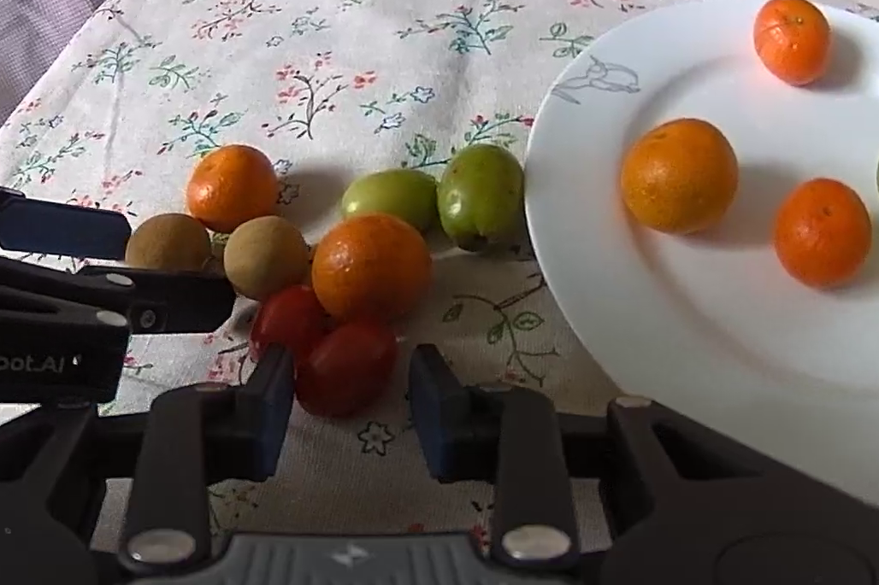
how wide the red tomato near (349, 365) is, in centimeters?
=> 2.1 centimeters
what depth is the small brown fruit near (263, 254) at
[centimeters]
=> 18.7 centimeters
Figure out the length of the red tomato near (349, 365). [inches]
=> 1.2 inches
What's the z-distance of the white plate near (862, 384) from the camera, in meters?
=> 0.120 meters
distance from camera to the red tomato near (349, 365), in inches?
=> 6.2 inches
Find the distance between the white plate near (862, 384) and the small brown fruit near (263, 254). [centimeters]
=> 17.5 centimeters
